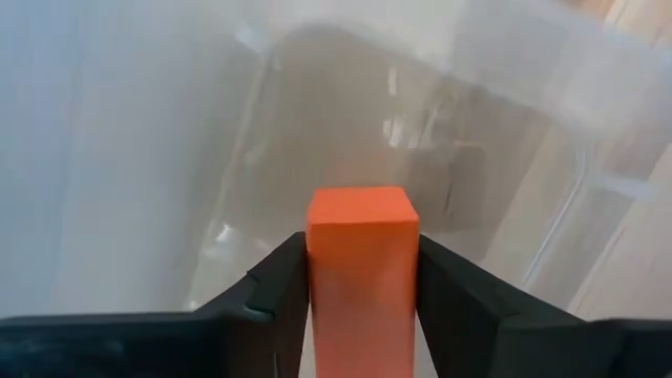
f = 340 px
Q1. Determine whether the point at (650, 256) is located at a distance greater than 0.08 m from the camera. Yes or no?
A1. yes

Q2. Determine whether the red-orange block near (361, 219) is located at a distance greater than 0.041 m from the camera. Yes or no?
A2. yes

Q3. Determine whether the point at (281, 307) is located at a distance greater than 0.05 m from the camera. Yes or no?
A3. yes

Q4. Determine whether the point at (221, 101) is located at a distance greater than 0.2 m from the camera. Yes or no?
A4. no

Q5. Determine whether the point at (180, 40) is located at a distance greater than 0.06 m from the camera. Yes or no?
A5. yes

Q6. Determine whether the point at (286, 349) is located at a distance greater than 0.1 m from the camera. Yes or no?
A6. no

